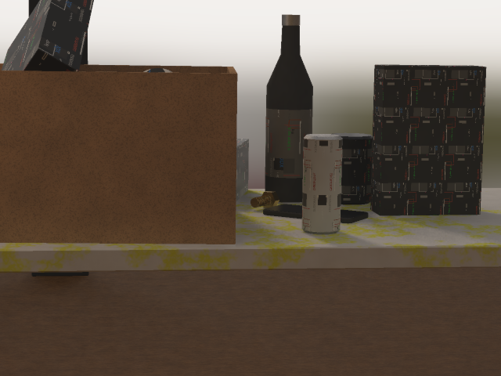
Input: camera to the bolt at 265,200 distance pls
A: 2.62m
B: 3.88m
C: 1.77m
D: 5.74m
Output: C: 1.77m
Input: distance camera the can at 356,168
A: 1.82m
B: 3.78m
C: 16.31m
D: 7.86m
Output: A: 1.82m
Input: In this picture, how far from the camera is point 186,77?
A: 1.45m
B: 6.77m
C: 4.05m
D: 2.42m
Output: A: 1.45m
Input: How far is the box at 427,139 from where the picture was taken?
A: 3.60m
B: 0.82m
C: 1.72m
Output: C: 1.72m
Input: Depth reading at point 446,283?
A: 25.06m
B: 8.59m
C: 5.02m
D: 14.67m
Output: C: 5.02m
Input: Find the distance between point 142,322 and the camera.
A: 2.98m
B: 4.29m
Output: B: 4.29m
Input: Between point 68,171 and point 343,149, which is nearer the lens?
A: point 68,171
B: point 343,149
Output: A: point 68,171
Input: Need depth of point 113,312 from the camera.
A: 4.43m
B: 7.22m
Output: A: 4.43m
